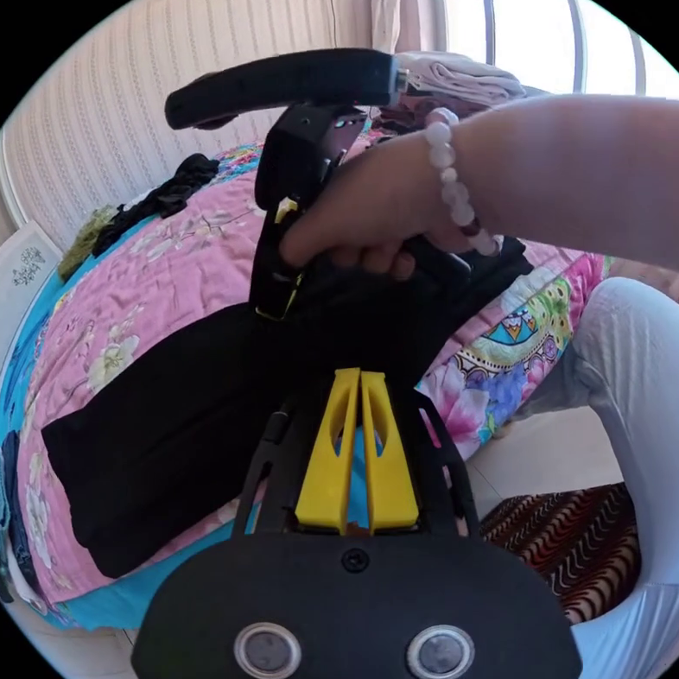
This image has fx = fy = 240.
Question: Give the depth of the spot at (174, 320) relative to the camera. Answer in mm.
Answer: 243 mm.

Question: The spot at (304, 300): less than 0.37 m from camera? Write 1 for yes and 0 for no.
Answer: 1

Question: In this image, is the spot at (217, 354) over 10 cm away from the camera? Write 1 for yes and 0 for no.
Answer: 1

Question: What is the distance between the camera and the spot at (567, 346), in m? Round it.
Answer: 0.28 m.

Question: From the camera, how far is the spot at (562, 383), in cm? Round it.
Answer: 31 cm.

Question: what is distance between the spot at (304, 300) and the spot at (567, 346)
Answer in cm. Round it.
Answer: 39 cm.

